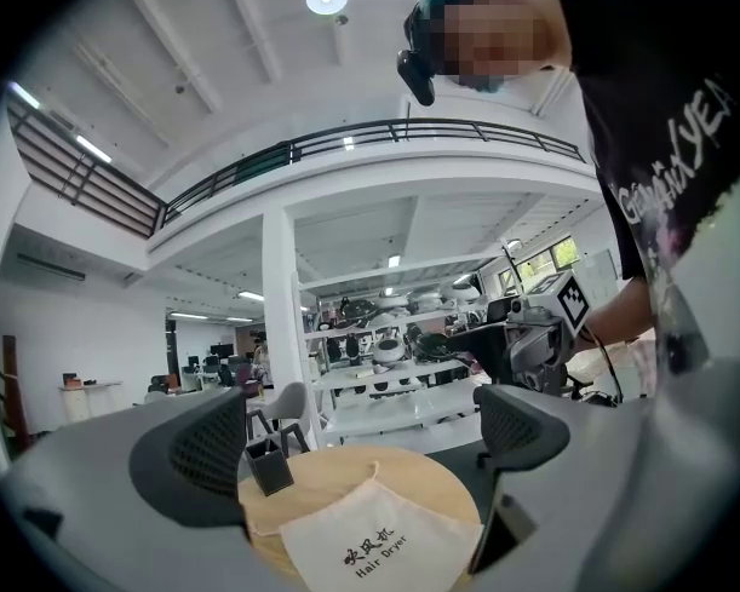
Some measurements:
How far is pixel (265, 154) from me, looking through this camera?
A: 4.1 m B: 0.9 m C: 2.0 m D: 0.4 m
C
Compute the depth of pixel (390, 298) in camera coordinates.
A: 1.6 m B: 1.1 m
A
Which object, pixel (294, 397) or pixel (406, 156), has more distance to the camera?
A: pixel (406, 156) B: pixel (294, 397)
A
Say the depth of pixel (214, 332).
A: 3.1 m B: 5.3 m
B
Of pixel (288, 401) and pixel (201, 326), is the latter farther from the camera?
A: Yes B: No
A
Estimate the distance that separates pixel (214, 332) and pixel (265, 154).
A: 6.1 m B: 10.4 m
A
